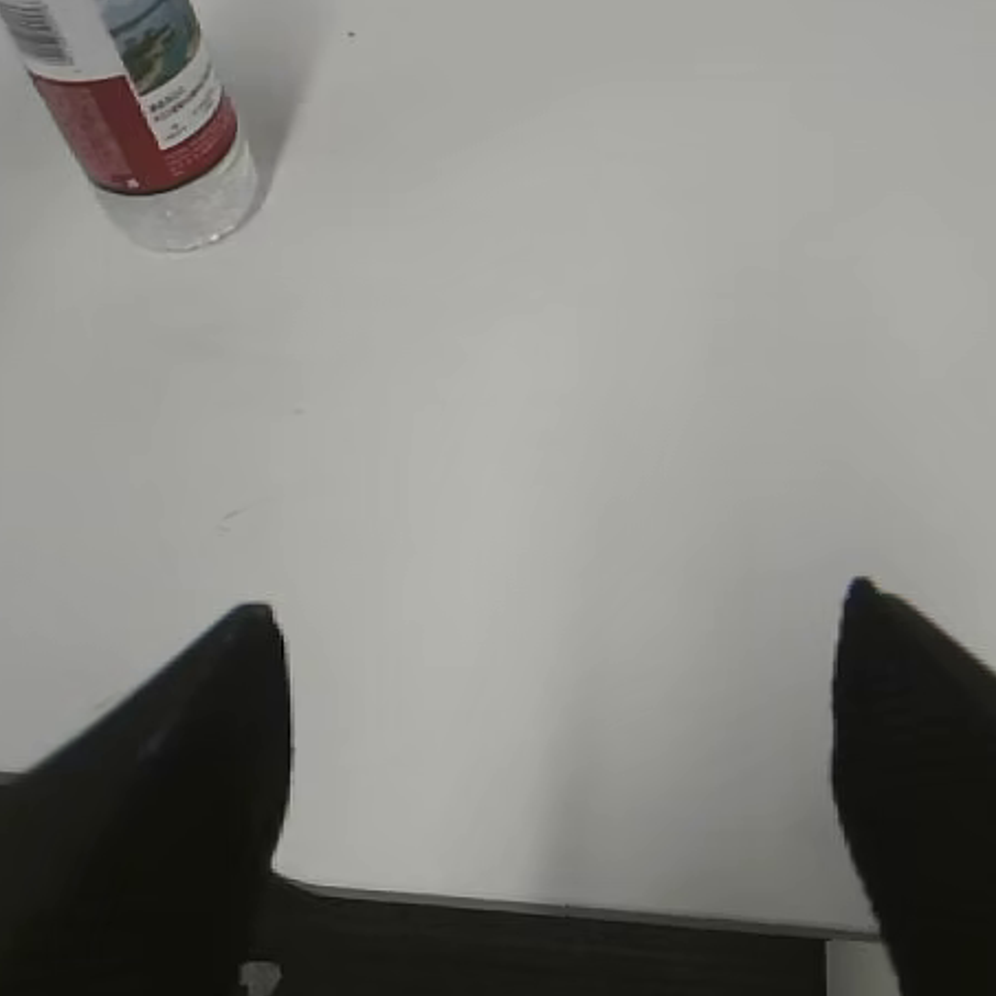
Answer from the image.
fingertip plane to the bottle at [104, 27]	296mm
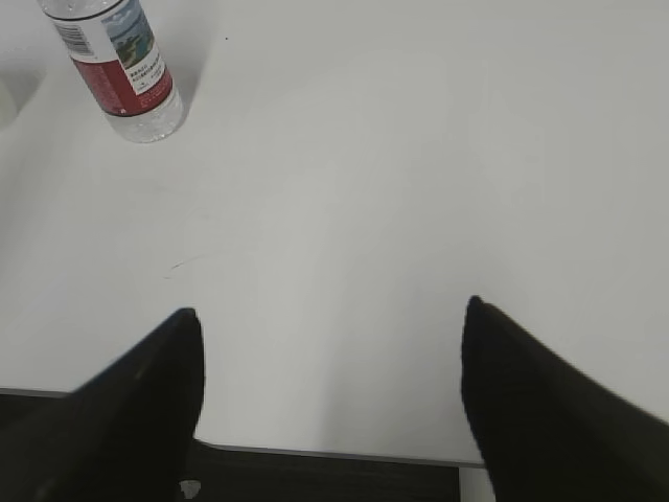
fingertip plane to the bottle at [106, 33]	293mm
